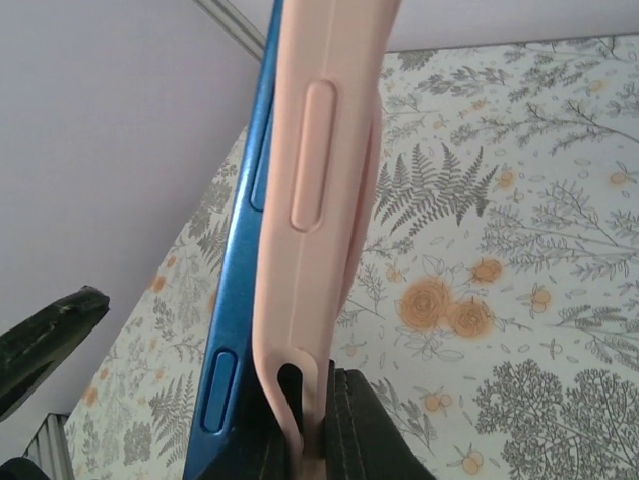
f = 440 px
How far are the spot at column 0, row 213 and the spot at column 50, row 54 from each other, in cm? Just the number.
23.4

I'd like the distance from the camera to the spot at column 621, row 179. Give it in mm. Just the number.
304

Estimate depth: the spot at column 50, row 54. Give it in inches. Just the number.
23.1

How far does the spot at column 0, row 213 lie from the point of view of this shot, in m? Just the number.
0.603

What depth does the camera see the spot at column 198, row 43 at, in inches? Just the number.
27.4

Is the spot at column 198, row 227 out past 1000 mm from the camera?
nope

